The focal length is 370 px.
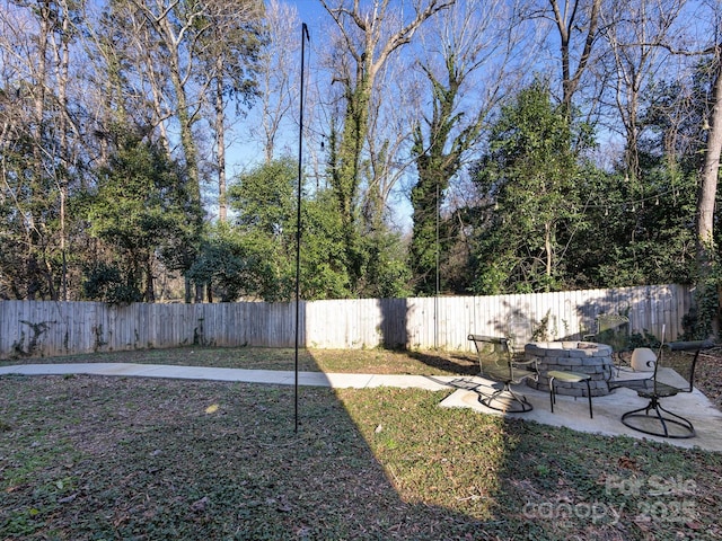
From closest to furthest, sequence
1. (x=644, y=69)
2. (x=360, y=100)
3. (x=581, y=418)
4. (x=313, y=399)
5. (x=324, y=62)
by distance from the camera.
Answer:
1. (x=581, y=418)
2. (x=313, y=399)
3. (x=644, y=69)
4. (x=360, y=100)
5. (x=324, y=62)

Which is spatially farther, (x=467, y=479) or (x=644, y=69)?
(x=644, y=69)

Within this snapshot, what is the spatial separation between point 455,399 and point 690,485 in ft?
7.81

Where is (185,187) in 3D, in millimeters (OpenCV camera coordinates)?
(-6401, -3025, 13359)

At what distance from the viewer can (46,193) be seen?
11.6m

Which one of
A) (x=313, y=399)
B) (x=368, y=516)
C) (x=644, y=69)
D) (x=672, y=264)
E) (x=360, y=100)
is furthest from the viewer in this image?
(x=360, y=100)

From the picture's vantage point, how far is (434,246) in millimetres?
14438

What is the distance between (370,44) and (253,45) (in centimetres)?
582

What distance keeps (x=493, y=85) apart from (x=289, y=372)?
50.1ft

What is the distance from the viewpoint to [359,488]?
8.93 ft

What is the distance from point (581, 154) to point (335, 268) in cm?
819

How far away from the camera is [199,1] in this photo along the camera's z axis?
14172 millimetres

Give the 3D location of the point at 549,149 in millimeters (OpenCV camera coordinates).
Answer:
(5270, -3382, 10211)

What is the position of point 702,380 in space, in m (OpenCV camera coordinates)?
(5.18, 1.67, 5.56)

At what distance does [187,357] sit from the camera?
8.57 meters

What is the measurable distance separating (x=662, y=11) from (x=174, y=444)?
13.9 metres

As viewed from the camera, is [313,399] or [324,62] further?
[324,62]

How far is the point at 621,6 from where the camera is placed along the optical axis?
10469 millimetres

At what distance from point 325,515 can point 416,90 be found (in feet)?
60.6

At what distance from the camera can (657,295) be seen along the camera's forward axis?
8320 millimetres

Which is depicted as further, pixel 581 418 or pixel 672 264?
pixel 672 264

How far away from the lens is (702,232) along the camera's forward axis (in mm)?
8148

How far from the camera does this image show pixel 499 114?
11695mm
